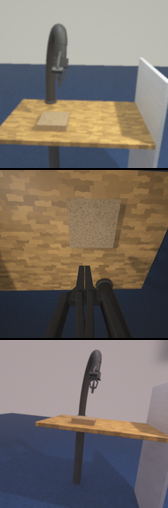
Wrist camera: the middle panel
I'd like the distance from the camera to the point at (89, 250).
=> 36.3 cm
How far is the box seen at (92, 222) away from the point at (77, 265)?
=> 20.6 cm
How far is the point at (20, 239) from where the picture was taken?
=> 33.1 cm
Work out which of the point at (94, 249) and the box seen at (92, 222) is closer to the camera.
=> the box seen at (92, 222)
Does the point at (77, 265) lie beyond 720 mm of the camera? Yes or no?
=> no
